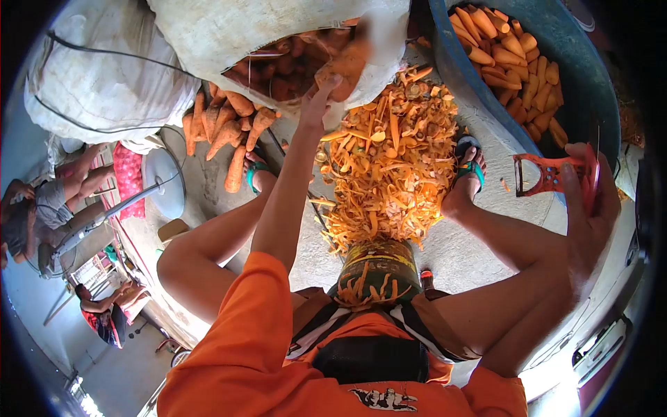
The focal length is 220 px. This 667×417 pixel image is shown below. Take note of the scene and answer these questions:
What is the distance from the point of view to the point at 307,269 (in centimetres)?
88.5

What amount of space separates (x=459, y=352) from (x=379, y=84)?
0.620 meters

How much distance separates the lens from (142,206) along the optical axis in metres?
1.048

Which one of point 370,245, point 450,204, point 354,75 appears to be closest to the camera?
point 354,75

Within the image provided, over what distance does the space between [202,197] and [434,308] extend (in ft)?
3.243

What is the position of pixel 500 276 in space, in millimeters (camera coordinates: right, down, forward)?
(721, 276, 633)

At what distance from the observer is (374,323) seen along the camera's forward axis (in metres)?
0.357

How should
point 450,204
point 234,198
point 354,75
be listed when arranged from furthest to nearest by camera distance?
point 234,198 → point 450,204 → point 354,75

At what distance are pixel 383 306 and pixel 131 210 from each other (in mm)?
1508

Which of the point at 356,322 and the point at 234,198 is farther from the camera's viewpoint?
the point at 234,198

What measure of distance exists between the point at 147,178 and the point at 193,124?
628 millimetres

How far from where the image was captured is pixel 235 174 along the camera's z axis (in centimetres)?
72.6

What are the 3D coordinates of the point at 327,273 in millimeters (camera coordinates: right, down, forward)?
(6, 266, 866)

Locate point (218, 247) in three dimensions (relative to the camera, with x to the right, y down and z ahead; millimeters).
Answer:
(-242, 86, 439)

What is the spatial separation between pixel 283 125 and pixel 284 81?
16.4 cm

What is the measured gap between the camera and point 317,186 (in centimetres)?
72.3

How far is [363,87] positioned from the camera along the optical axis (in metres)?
0.478

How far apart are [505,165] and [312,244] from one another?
77.6 centimetres

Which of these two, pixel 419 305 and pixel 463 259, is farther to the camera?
pixel 463 259

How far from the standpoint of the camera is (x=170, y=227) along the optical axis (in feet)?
2.552

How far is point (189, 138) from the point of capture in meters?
0.720

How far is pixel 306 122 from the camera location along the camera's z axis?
1.240ft

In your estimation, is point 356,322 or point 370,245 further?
point 370,245
